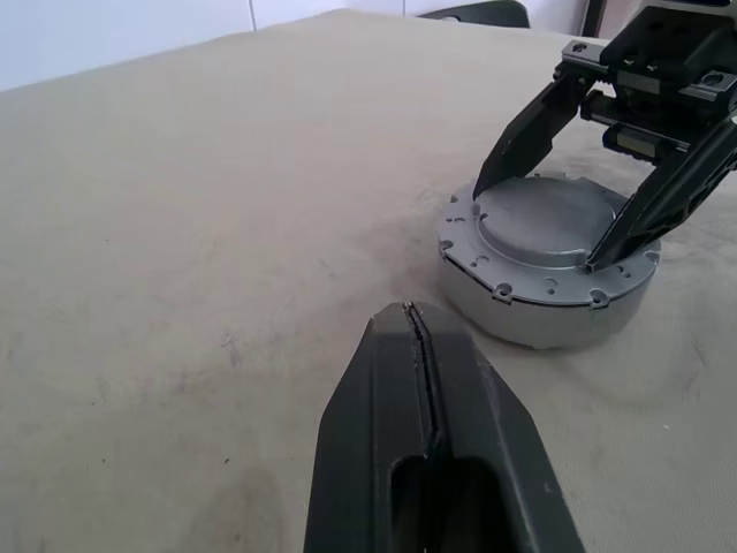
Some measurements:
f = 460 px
distance camera to the spot at pixel (111,333): 19cm.
d(the motor housing at (523,317), the spot at pixel (156,288)): 17cm.
distance from the lid at (540,226) to the spot at pixel (207,501): 16cm.
the spot at pixel (207,501) depth estimate: 14cm.
